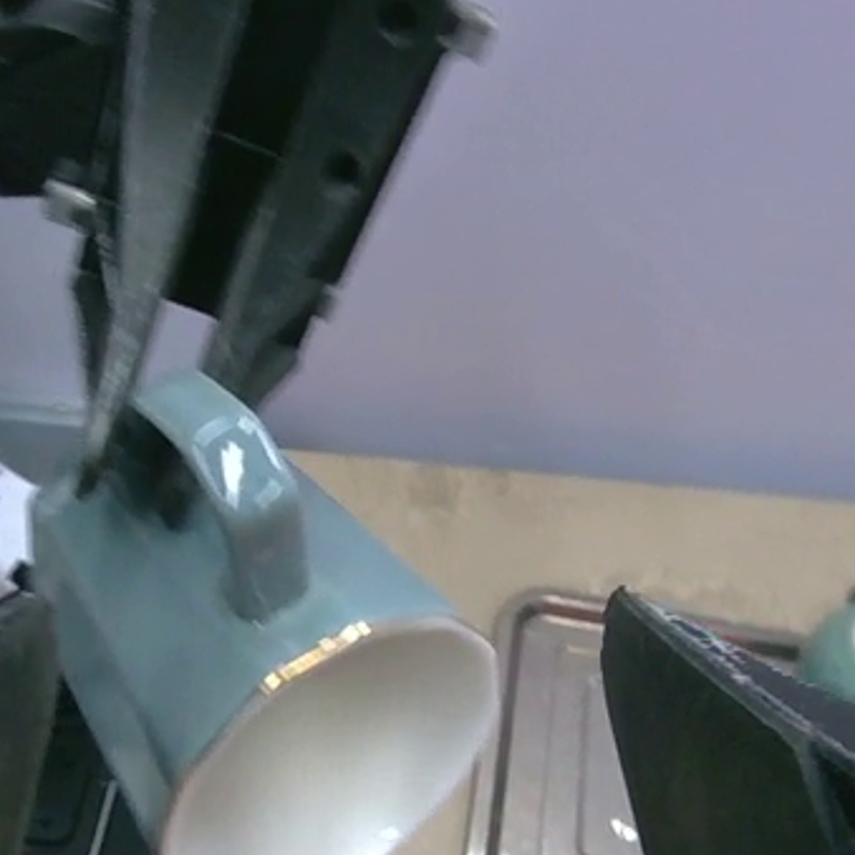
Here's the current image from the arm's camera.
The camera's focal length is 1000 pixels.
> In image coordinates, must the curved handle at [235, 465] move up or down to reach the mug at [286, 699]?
down
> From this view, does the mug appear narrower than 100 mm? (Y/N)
Y
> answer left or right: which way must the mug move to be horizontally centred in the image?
right
